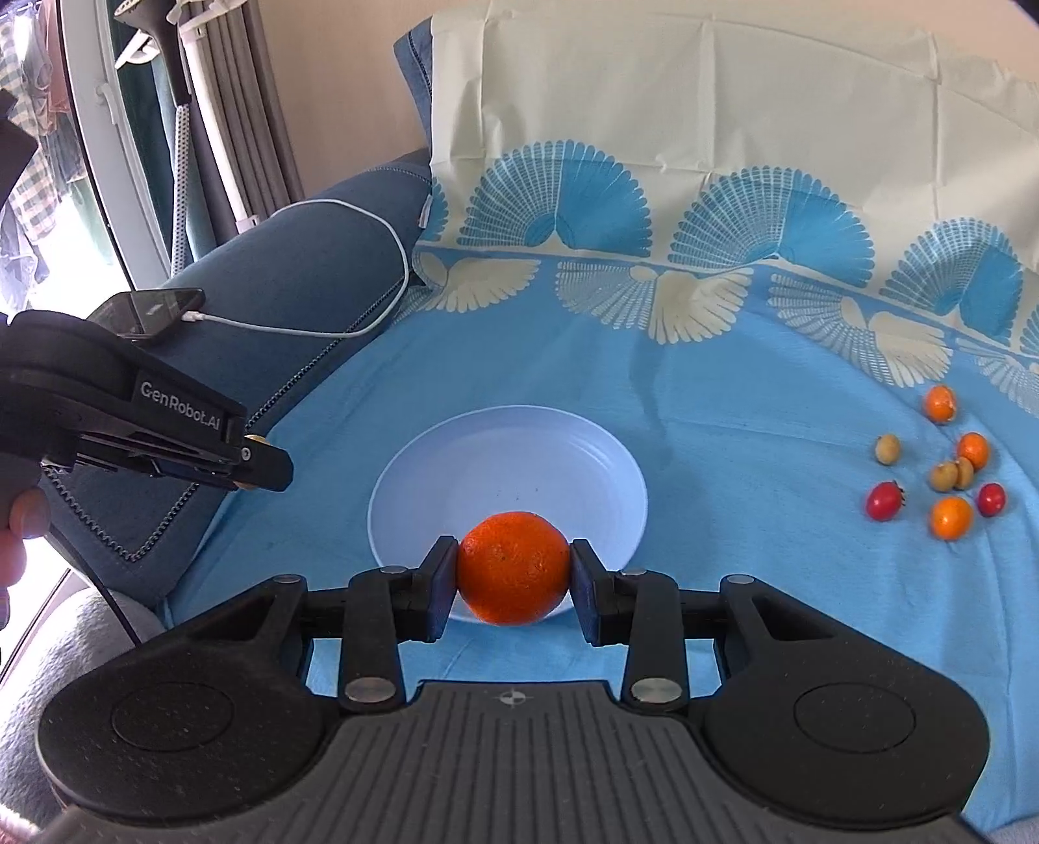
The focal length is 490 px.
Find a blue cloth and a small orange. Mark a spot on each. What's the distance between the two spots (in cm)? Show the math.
Blue cloth: pixel (752, 429), depth ~ 38.2 cm
Small orange: pixel (513, 561), depth ~ 11.9 cm
Gap in the image plane ~ 20.6 cm
Depth gap = 38.2 - 11.9 = 26.3 cm
Distance = sqrt(gap in the image plane**2 + depth gap**2) = sqrt(20.6**2 + 26.3**2) = 33.4 cm
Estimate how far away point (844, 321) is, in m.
0.470
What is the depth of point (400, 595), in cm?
9.4
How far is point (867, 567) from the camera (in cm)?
26.8
